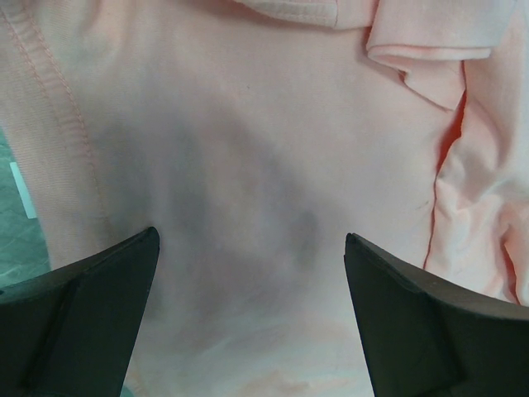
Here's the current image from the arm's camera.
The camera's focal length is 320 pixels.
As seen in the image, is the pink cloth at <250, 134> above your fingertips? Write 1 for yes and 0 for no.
1
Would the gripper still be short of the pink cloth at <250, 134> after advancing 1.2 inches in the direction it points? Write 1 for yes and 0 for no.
1
